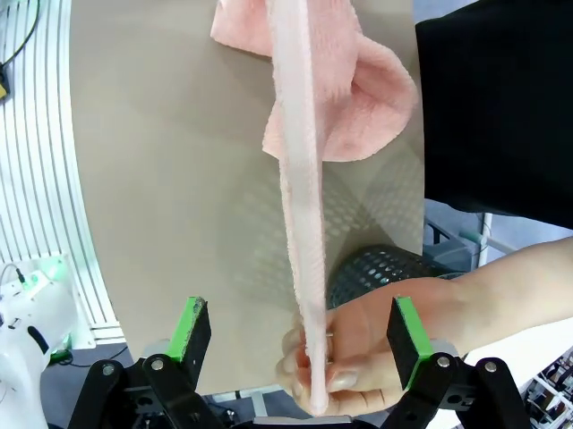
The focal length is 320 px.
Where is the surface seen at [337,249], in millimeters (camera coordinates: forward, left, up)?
(567, -88, -52)

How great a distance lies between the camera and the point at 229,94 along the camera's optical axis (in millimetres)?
457

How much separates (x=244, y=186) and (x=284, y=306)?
0.228 meters

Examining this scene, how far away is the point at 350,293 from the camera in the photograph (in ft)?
1.618

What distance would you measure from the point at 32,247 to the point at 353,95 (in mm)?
716

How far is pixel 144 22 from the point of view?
39.5 centimetres

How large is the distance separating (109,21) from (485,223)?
2105 millimetres

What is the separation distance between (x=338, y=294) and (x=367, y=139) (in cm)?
26.1

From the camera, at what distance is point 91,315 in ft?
2.056

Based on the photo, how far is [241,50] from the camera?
1.455 feet

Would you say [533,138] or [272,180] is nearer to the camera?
[533,138]

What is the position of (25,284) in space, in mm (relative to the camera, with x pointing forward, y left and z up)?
(521, 564, -139)

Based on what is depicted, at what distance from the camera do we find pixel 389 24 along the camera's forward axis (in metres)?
0.482

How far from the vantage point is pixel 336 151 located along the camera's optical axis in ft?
1.701

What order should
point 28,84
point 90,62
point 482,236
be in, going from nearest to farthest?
point 90,62
point 28,84
point 482,236

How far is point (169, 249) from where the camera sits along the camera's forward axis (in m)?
0.496

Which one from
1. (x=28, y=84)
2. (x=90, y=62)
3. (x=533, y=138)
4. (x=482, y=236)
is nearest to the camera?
(x=533, y=138)

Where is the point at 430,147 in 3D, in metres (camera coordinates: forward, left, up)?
(0.569, -0.272, 0.141)

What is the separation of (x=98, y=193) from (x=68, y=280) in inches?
11.43

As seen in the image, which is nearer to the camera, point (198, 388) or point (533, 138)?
point (533, 138)

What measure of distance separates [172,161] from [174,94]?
102mm

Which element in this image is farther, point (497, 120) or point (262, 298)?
point (262, 298)

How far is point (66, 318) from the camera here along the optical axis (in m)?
0.558
